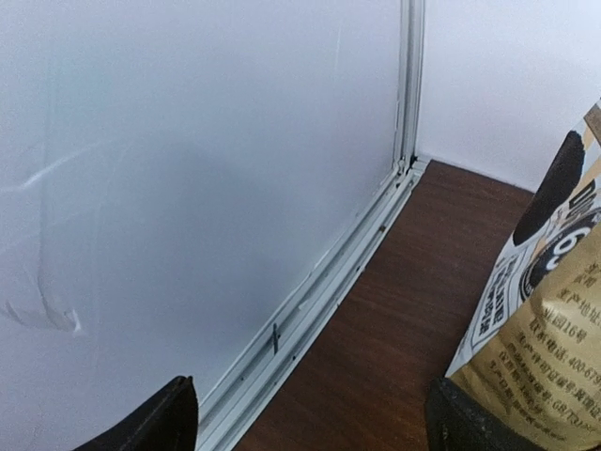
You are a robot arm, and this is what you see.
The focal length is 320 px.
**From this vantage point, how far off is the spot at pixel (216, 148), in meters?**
0.195 m

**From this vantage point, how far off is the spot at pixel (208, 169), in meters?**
0.196 m

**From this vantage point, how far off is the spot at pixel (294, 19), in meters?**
0.206 m

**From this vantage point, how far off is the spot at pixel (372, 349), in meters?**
0.258 m

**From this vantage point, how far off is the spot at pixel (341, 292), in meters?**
0.307 m

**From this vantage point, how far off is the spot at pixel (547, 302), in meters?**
0.108 m

